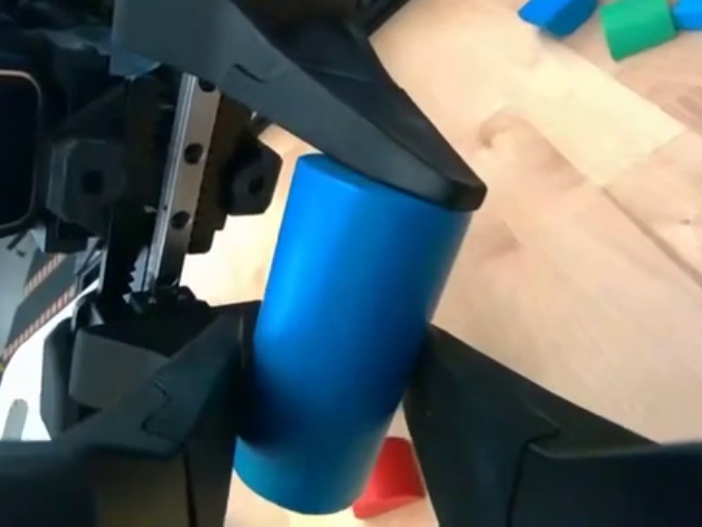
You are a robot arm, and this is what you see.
To be level with the green block, the gripper must still advance 205 mm.
To aim the arm at the green block, jog it 185 mm right and 84 mm up.
The TCP must translate sideways to align with the blue cylinder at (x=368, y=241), by 3 mm right.
